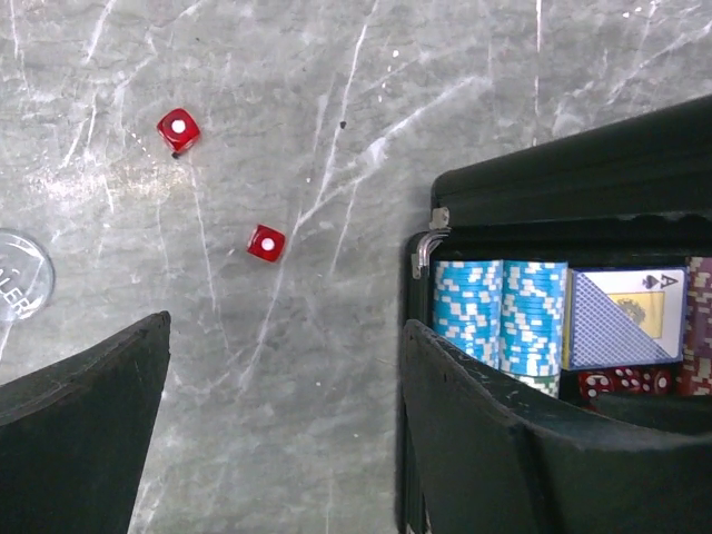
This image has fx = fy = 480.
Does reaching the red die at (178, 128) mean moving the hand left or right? left
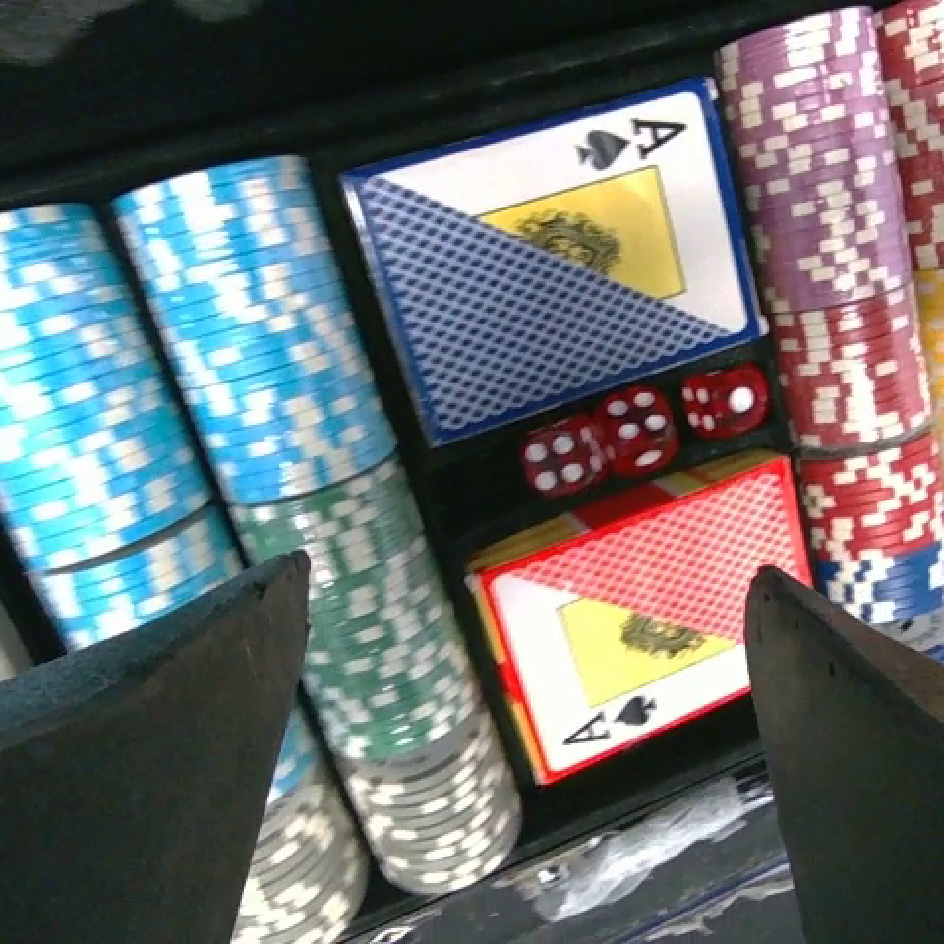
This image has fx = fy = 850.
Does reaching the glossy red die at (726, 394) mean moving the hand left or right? right
